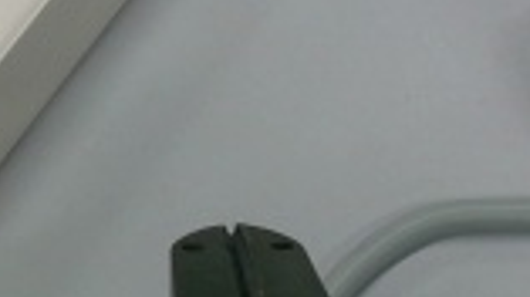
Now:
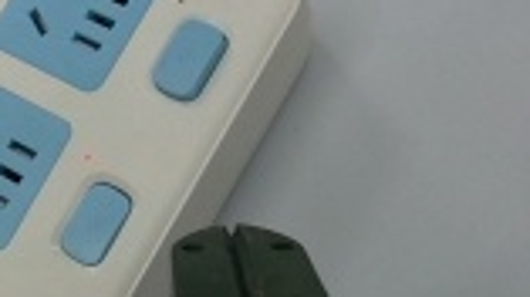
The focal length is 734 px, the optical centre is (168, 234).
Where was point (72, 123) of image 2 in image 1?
out of view
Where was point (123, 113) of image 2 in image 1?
out of view
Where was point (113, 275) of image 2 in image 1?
out of view
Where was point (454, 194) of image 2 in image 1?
out of view
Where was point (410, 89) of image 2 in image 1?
out of view
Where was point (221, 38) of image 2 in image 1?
out of view
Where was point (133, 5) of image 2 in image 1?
out of view
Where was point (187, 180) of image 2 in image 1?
out of view
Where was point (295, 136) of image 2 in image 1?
out of view
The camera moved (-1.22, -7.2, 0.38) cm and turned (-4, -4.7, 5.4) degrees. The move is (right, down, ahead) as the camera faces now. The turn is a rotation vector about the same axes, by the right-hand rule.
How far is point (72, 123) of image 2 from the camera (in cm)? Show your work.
Match in image 1: out of view, so can't triangulate
Depth ≈ 16.7 cm
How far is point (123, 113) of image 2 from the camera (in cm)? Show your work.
Match in image 1: out of view, so can't triangulate
Depth ≈ 16.5 cm
